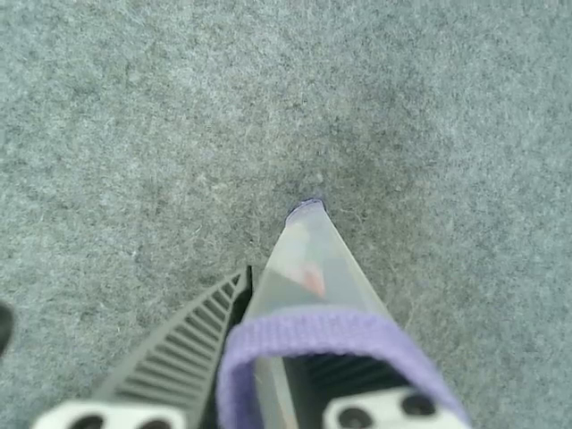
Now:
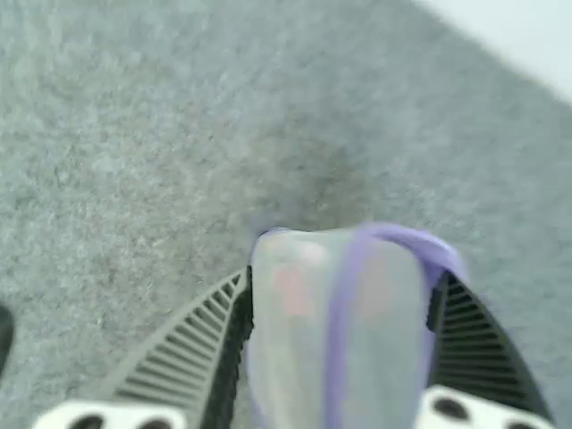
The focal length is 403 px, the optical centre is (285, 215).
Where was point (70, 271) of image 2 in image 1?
[115, 189]
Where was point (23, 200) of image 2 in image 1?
[82, 91]
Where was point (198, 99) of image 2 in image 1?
[314, 27]
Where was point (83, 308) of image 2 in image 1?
[120, 234]
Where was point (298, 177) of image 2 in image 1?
[394, 156]
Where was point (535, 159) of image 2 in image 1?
out of view
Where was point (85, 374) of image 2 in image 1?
[105, 303]
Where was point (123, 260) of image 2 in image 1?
[176, 194]
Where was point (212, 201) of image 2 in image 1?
[291, 156]
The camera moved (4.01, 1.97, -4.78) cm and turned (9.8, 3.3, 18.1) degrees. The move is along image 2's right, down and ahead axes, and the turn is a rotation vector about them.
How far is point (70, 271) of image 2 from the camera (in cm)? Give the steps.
Match in image 1: (115, 189)
Lens distortion: small
Without the rotation = (115, 189) rotated by (-9.8, -3.3, -18.1) degrees = (96, 318)
Disparity in y = 318 - 271 = 47 px
Pixels from centre = 318 - 215 = 103 px
Depth = (focal length * move down - pixels from centre * move ahead) / disparity = (403 * 1.97 - 103 * (-4.78)) / 47 = (793.91 - (-492.34)) / 47 = 1286.25 / 47 = 27.4 cm
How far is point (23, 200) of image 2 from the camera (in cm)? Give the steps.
Match in image 1: (82, 91)
Lens distortion: small
Without the rotation = (82, 91) rotated by (-9.8, -3.3, -18.1) degrees = (39, 232)
Disparity in y = 232 - 200 = 32 px
Pixels from centre = 232 - 215 = 17 px
Depth = (focal length * move down - pixels from centre * move ahead) / disparity = (403 * 1.97 - 17 * (-4.78)) / 32 = (793.91 - (-81.26)) / 32 = 875.17 / 32 = 27.3 cm
